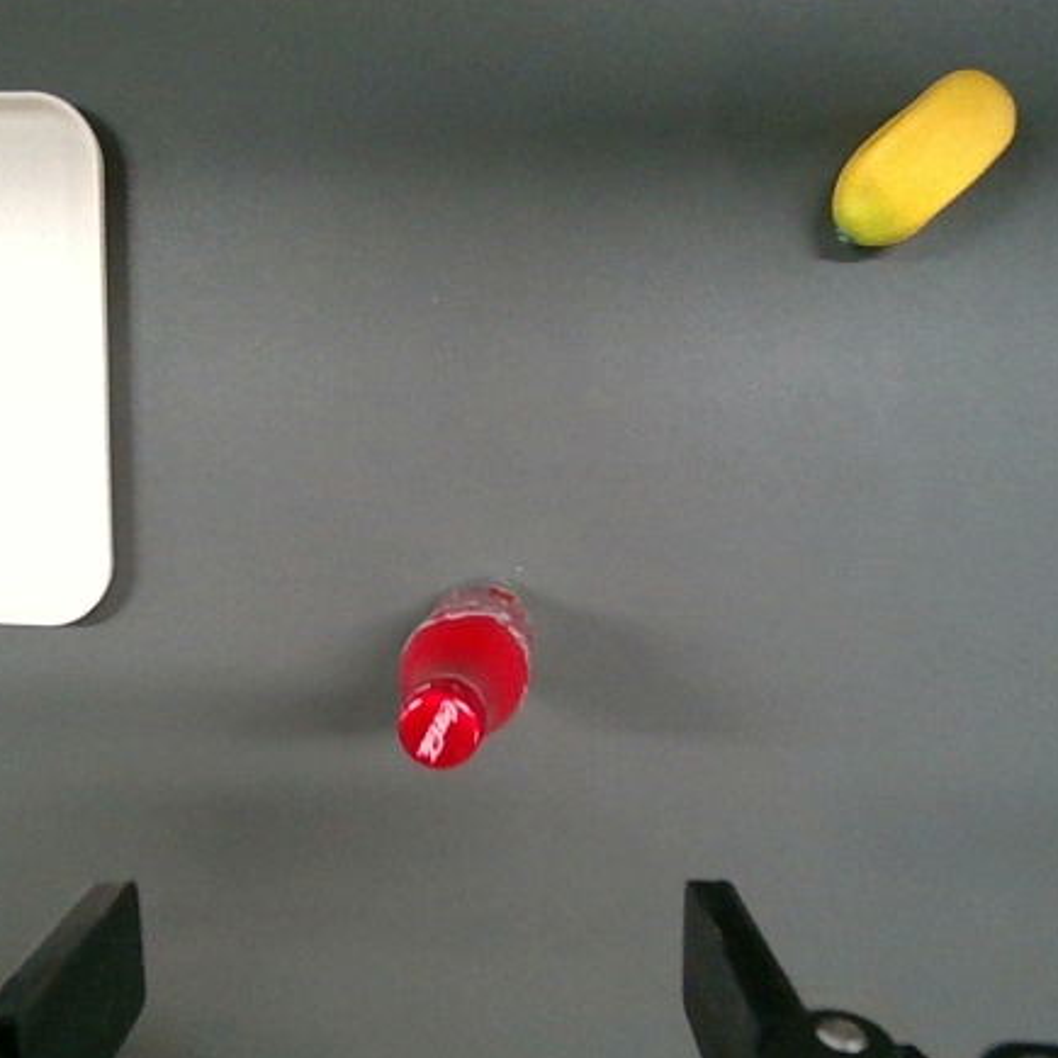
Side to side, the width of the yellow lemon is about 43 mm.
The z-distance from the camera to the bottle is 343 mm.
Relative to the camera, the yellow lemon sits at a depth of 391 mm.
